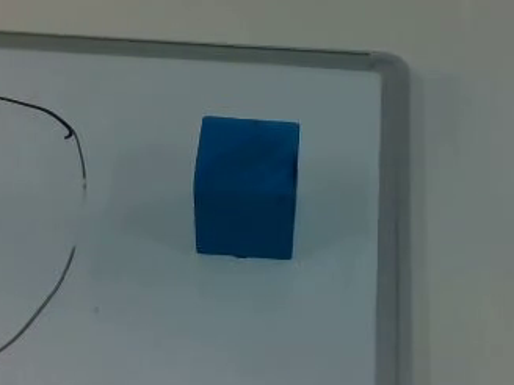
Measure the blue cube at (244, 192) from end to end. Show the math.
True size ≈ 6.8 cm
Endpoints: (240, 255), (250, 119)
Apparent size = sqrt((250 - 240)^2 + (255 - 119)^2) = 136 px
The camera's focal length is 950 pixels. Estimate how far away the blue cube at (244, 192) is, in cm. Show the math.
Depth = focal length * true size / apparent size = 950 * 6.8 / 136 = 47.5 cm
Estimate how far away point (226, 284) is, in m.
0.467
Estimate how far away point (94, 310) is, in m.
0.456
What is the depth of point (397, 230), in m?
0.491
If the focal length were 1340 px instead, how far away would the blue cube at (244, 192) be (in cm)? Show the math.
Depth = focal length * true size / apparent size = 1340 * 6.8 / 136 = 67.0 cm
